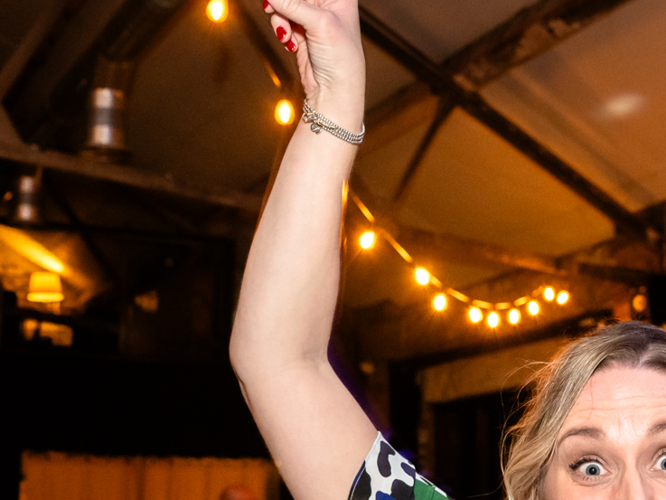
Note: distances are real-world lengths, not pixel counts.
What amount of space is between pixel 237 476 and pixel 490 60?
5.94 meters

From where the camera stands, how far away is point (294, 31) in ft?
3.99

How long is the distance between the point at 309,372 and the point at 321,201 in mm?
148

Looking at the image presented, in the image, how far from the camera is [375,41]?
731 centimetres

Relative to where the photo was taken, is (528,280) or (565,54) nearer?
(565,54)

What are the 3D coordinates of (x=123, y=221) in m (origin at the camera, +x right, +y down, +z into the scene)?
(-1.87, -0.25, 12.47)

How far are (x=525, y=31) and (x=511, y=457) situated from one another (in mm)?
5523

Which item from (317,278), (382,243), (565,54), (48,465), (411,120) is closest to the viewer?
(317,278)

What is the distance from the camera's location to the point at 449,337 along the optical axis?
31.9ft

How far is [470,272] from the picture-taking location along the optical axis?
31.5ft

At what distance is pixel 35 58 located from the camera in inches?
306

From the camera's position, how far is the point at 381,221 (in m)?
6.90

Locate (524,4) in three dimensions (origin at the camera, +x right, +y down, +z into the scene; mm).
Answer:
(931, -1187, 6536)

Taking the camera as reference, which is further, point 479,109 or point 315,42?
point 479,109

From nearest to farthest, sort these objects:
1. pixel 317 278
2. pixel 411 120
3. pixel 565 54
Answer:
1. pixel 317 278
2. pixel 565 54
3. pixel 411 120

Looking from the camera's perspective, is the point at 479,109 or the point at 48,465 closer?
the point at 479,109

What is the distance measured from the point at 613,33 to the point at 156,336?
6.60m

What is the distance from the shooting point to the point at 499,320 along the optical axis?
8.01m

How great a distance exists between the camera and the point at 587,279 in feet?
26.2

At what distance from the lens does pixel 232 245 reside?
447 inches

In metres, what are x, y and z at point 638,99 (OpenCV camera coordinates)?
(1.53, -0.75, 6.65)

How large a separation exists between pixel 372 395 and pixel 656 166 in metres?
4.18

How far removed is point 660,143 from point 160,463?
21.1 feet
